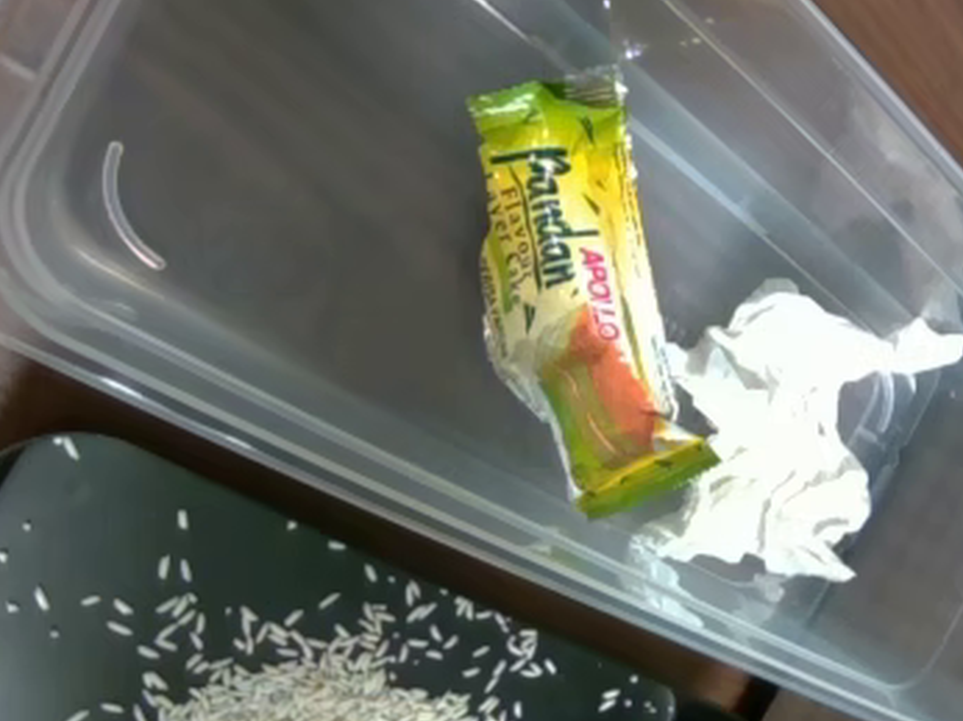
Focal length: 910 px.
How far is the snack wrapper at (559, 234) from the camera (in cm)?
26.6
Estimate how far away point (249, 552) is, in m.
0.265
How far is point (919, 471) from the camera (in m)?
0.355
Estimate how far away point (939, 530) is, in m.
0.339
